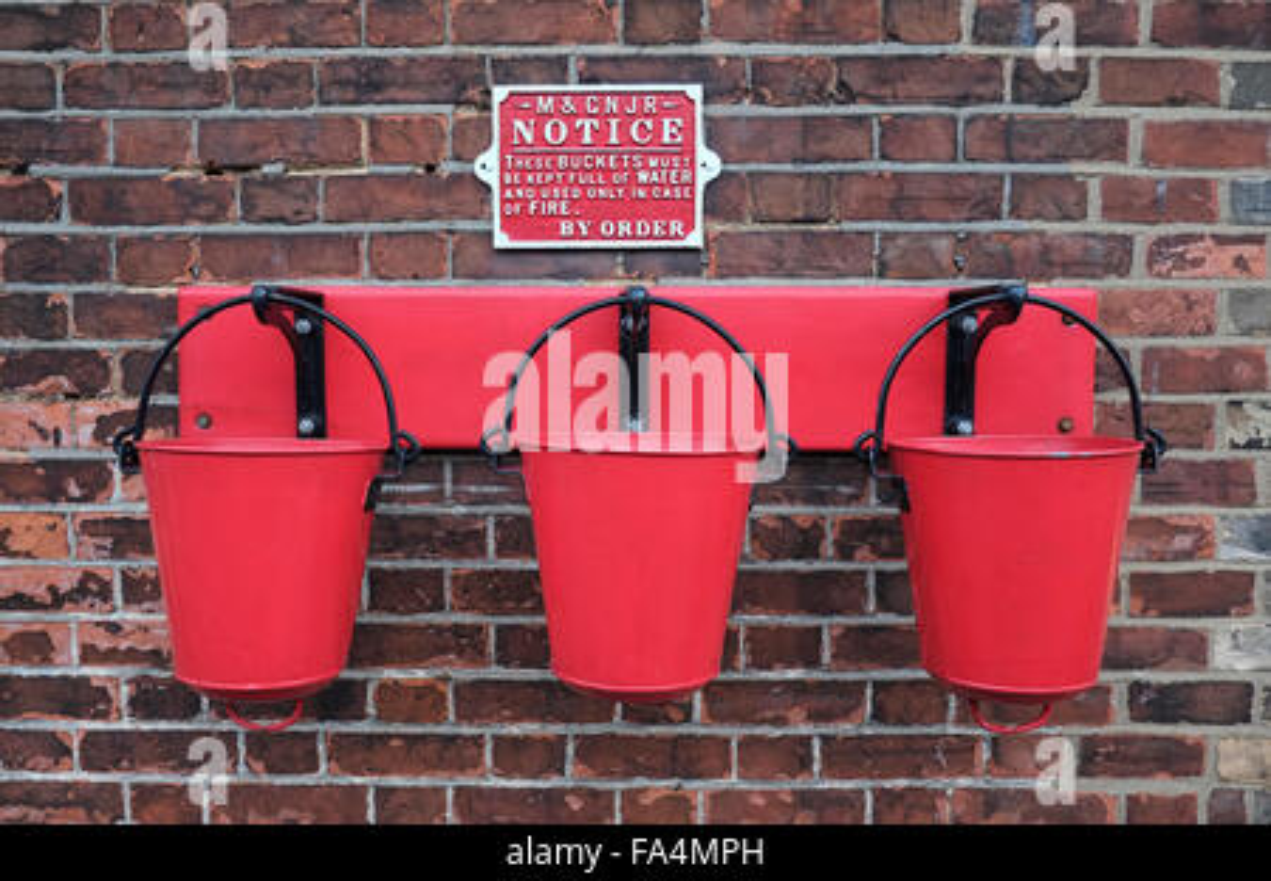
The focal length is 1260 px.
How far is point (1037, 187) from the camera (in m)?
1.752
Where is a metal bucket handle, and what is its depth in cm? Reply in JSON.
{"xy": [614, 303], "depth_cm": 157.1}
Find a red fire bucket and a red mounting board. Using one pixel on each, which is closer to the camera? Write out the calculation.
Red fire bucket: at (1012, 543), depth ≈ 144.8 cm
Red mounting board: at (512, 320), depth ≈ 170.6 cm
Depths: 144.8 < 170.6
Answer: red fire bucket
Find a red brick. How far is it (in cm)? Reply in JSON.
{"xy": [789, 139], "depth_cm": 175.2}
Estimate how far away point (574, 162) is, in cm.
174.7
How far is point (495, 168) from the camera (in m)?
1.753
